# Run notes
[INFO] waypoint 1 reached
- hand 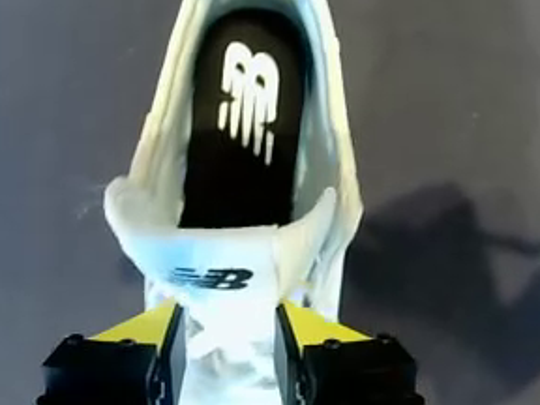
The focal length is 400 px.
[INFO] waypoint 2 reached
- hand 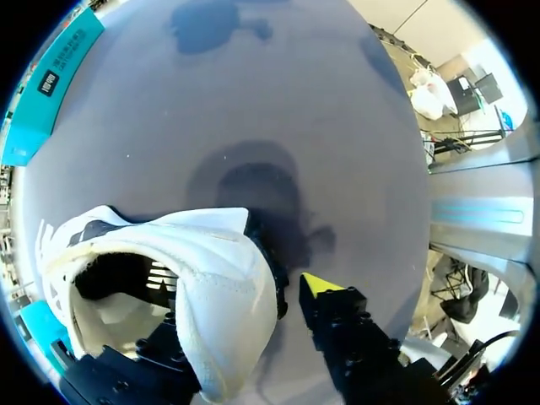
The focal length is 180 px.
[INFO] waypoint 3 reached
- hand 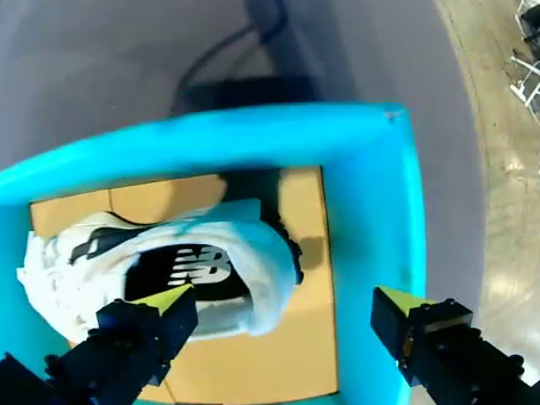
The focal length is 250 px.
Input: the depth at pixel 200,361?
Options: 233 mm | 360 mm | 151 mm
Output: 233 mm
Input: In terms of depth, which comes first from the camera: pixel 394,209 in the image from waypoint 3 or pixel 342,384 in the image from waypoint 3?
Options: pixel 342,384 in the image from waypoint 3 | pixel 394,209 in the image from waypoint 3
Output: pixel 394,209 in the image from waypoint 3
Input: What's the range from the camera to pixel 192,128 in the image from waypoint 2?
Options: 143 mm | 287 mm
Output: 143 mm
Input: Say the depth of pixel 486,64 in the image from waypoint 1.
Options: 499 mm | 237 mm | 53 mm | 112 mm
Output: 237 mm
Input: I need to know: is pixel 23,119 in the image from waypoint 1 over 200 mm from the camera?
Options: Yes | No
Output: Yes
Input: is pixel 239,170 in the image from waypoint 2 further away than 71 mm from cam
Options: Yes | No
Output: Yes
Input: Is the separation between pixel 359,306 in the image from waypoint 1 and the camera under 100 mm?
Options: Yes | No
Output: No
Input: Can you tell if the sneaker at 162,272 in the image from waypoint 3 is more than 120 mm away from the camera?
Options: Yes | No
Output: Yes
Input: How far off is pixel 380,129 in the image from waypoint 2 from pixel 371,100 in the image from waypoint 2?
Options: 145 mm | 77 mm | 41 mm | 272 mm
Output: 41 mm
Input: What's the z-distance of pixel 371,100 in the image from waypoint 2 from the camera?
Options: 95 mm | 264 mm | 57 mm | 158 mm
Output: 158 mm
